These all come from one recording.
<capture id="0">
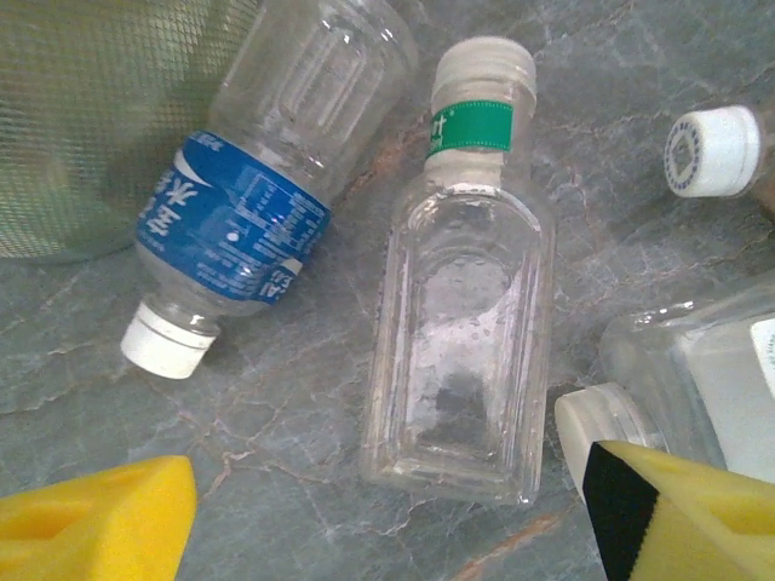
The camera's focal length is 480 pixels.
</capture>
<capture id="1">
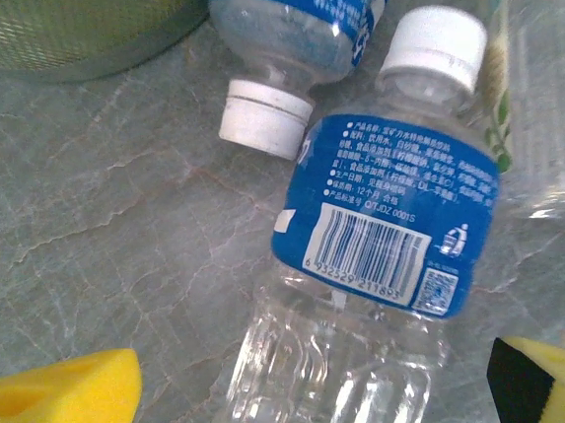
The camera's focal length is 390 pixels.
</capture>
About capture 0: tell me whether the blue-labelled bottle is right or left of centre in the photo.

left

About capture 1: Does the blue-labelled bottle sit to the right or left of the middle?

right

